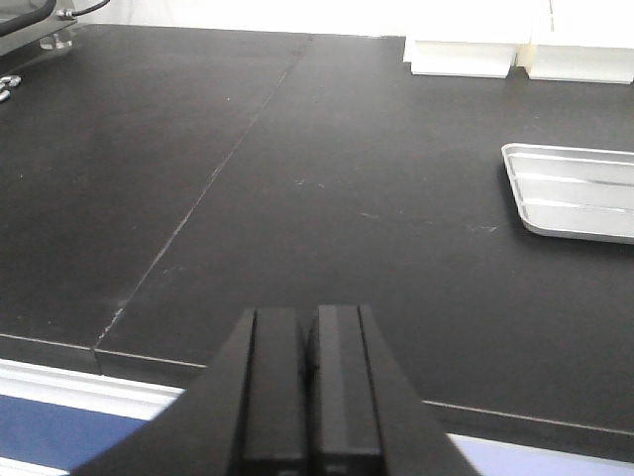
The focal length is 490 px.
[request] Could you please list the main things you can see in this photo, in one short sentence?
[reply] I can see a dark tabletop, a shallow silver tray, white box-like objects at the back, part of a metallic object with a black cable, and the dark gripper fingers.
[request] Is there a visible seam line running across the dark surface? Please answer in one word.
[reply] Yes
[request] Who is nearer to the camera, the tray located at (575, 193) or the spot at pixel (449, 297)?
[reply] The spot at pixel (449, 297) is nearer.
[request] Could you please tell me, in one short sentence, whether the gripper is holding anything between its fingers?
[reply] No, the gripper does not appear to be holding anything.
